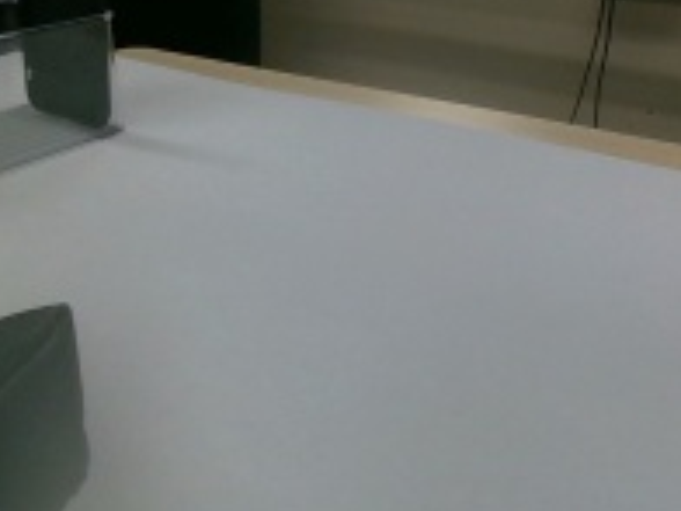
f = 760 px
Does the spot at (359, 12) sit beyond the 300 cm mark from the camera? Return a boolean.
false
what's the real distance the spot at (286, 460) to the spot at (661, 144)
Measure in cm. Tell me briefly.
Close to 39 cm.
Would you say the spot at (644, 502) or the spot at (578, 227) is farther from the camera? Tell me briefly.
The spot at (578, 227) is further away.
